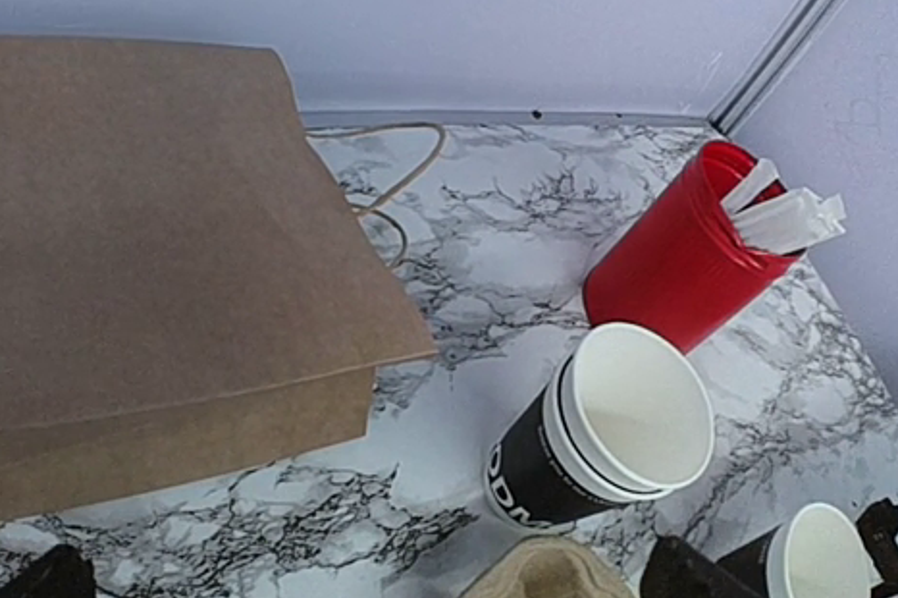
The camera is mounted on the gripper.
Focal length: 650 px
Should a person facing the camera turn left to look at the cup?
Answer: yes
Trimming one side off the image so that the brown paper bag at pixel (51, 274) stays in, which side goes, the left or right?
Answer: right
